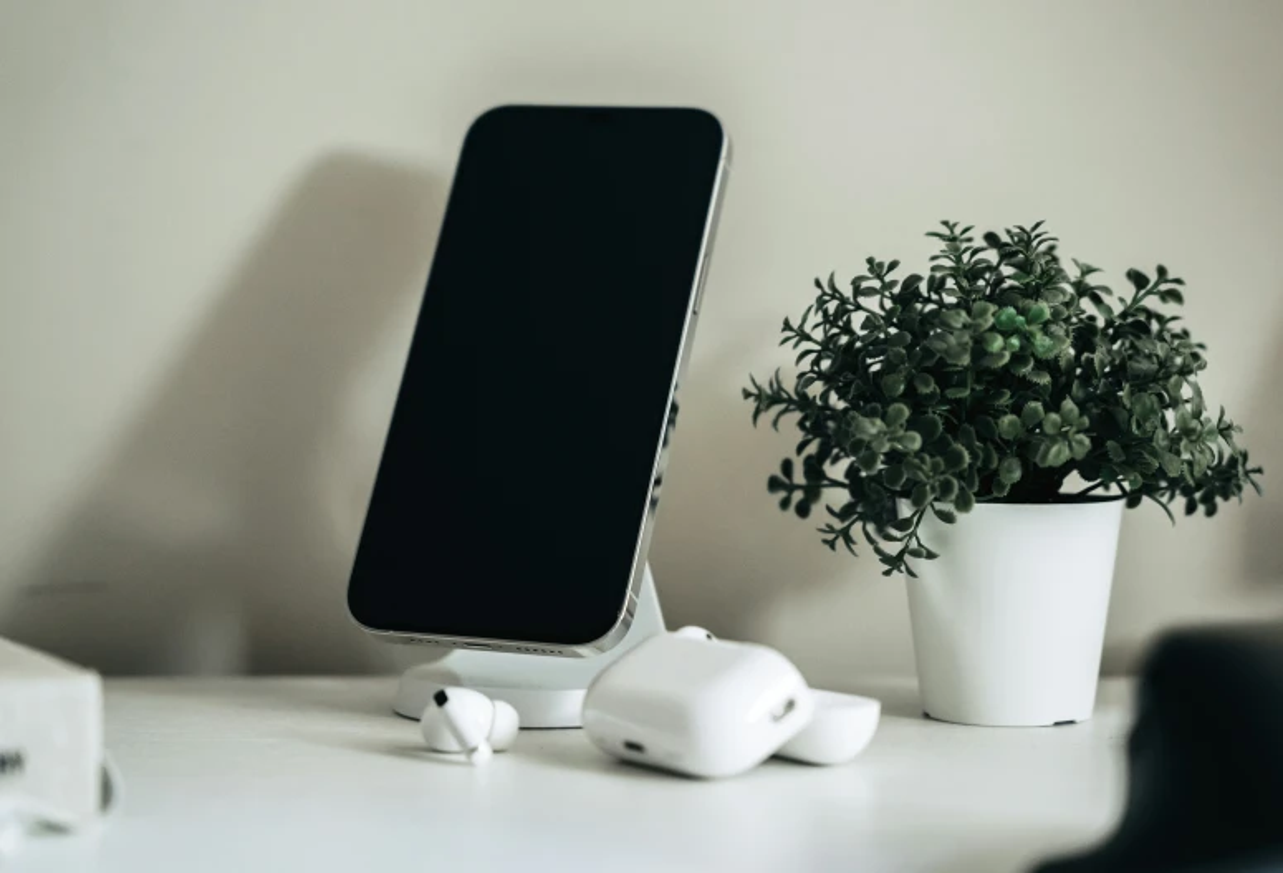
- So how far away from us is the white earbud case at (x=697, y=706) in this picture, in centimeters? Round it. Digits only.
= 47
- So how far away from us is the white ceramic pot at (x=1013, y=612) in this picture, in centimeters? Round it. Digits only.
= 53
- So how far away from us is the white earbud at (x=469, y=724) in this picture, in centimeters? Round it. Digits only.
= 49
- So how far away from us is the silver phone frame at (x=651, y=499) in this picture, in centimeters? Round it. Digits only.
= 53
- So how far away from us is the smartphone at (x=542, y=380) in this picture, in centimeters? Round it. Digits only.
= 55
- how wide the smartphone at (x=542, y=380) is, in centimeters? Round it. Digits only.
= 7
